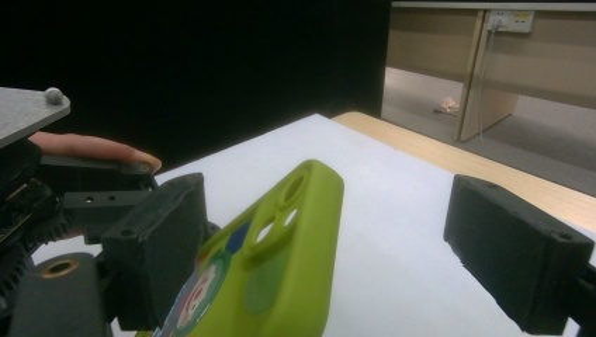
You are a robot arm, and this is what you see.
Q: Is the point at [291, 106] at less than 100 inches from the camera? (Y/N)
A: Y.
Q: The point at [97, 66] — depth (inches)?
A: Around 29 inches.
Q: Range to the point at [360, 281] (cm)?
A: Around 28 centimeters.
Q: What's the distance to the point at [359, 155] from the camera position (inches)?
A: Around 18 inches.
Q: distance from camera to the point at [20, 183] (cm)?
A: Around 14 centimeters.
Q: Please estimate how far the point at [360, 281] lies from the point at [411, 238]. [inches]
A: Around 3 inches.
